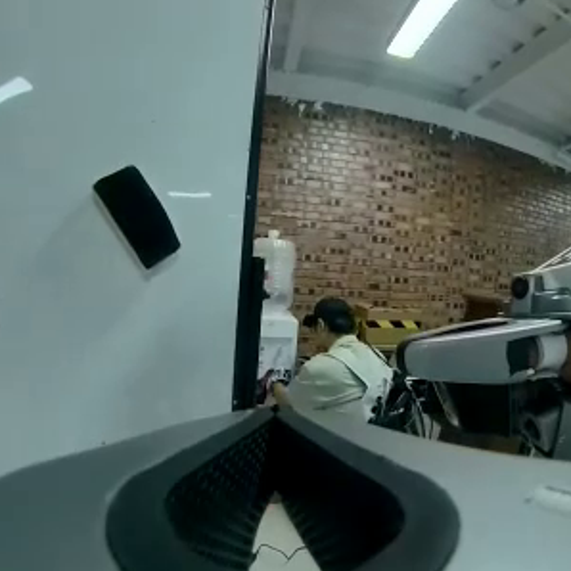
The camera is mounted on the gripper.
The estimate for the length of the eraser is 11.5cm.
